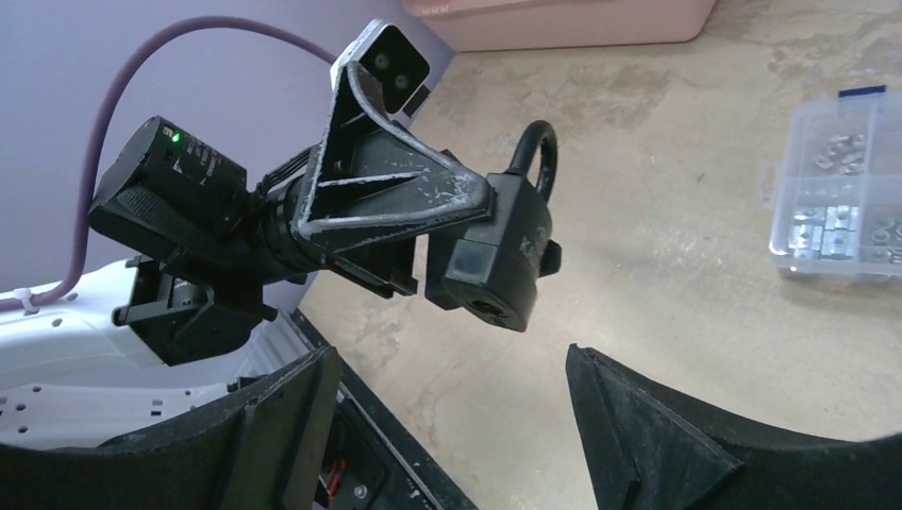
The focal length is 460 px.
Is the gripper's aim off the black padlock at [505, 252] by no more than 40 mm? Yep
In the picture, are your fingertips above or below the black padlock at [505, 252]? Below
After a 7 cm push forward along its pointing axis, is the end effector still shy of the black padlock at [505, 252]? Nope
